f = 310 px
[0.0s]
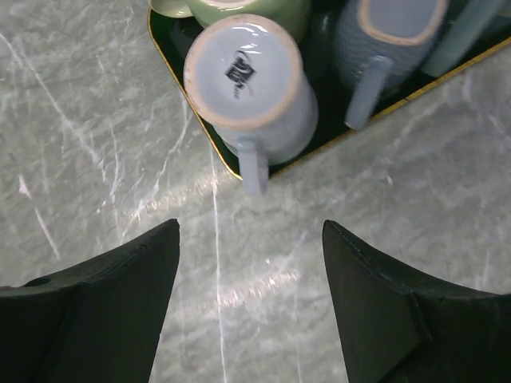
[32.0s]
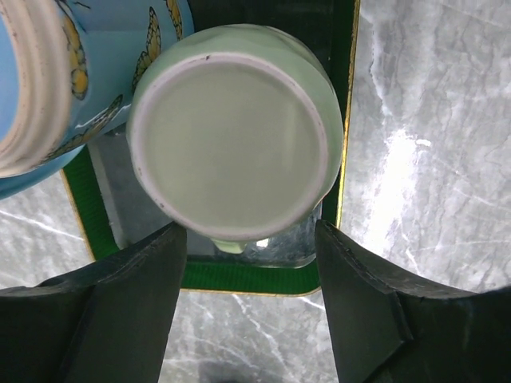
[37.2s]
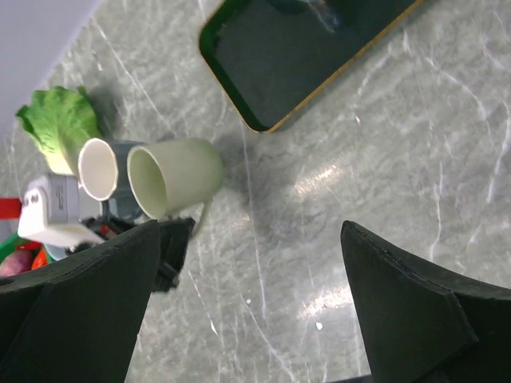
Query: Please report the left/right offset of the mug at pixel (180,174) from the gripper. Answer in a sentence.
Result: To be in line with the mug at pixel (180,174), the fingertips should slide 8.6 cm to the left.
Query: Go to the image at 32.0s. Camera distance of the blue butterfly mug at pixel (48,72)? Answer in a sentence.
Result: Along the camera's viewing axis, the blue butterfly mug at pixel (48,72) is 8.0 cm out.
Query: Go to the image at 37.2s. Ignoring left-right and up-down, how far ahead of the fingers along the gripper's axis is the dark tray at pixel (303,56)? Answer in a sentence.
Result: The forward offset of the dark tray at pixel (303,56) from the gripper's fingertips along the gripper's pointing direction is 28.9 cm.
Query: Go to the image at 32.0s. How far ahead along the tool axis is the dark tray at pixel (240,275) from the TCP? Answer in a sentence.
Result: In the gripper's forward direction, the gap from the tips to the dark tray at pixel (240,275) measures 2.4 cm.
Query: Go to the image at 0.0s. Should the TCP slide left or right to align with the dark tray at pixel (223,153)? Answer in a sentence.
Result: With the gripper as reference, the dark tray at pixel (223,153) sits to the left.
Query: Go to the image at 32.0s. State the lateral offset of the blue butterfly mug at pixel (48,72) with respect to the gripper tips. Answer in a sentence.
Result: The horizontal offset in the image from the tool tip to the blue butterfly mug at pixel (48,72) is 5.0 cm to the left.
